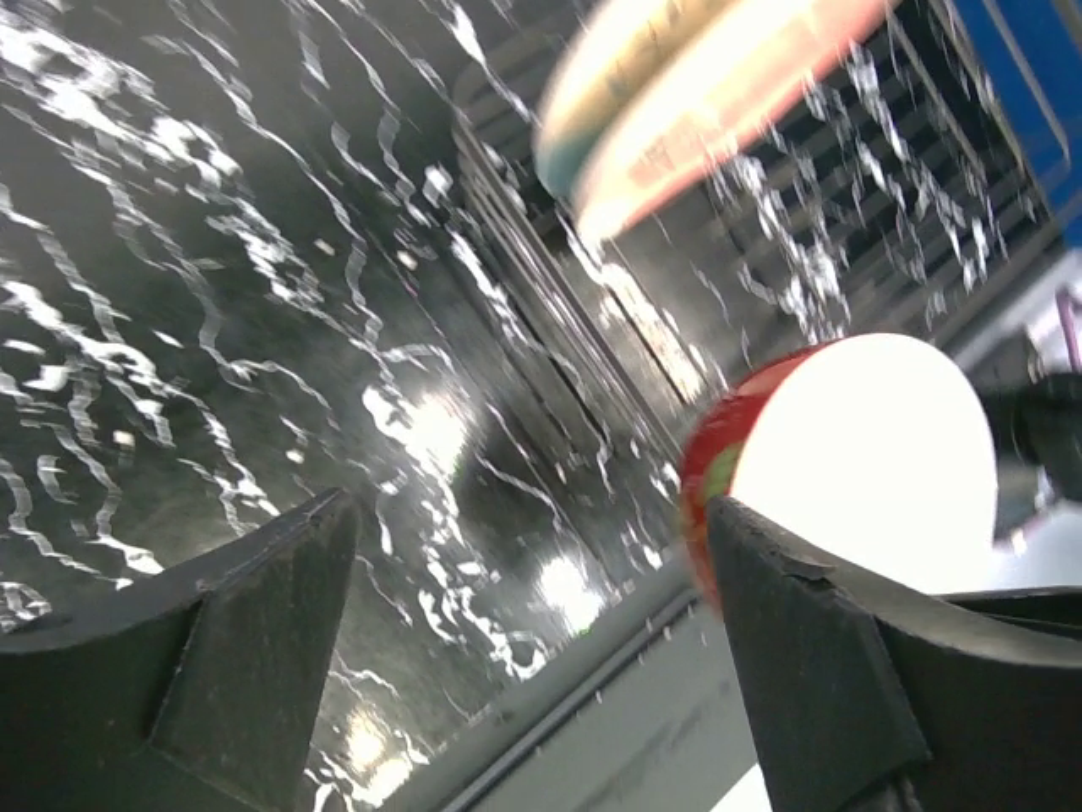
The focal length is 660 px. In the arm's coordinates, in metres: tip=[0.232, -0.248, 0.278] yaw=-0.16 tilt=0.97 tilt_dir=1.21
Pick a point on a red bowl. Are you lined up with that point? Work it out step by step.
Red bowl: at (854, 440)
Spot straight below the gripper: (413, 471)
Error right in the image ≈ 0.109 m
Error up in the image ≈ 0.016 m
Image right, in the arm's axes = (cos(yaw), sin(yaw)) = (cos(-0.16), sin(-0.16)) = (0.987, -0.159)
Image up, in the arm's axes = (-sin(yaw), cos(yaw)) = (0.159, 0.987)
Move = error right · image right + error up · image up = 0.109 · (0.987, -0.159) + 0.016 · (0.159, 0.987) = (0.110, -0.002) m
New position = tip + move = (0.232, -0.248) + (0.110, -0.002) = (0.342, -0.250) m
Length of the move = √(0.110² + (-0.002)²) = 0.110 m
Lined up (within 0.02 m)? 0.110 ≥ 0.02, so no
